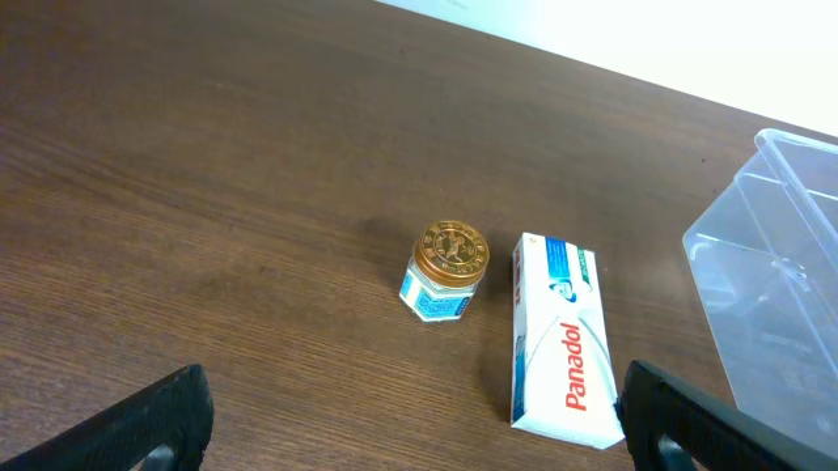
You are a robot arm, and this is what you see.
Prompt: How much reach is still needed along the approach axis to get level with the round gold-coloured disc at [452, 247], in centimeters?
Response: The round gold-coloured disc at [452, 247]: 12.8 centimeters.

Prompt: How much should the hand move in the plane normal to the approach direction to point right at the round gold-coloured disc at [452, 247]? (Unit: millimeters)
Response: The gripper should go 17 millimeters right and 32 millimeters down.

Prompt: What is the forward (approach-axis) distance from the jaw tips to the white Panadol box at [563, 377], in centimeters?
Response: Something like 9.2 centimeters.

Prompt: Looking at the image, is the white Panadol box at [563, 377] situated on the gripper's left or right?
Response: Hmm, right.

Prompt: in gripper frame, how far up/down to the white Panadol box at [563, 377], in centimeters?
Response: In the end effector's frame, the vertical correction needed to align with the white Panadol box at [563, 377] is 8.8 centimeters down.

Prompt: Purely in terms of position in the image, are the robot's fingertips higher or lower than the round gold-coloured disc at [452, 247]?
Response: The robot's fingertips are lower in the image.

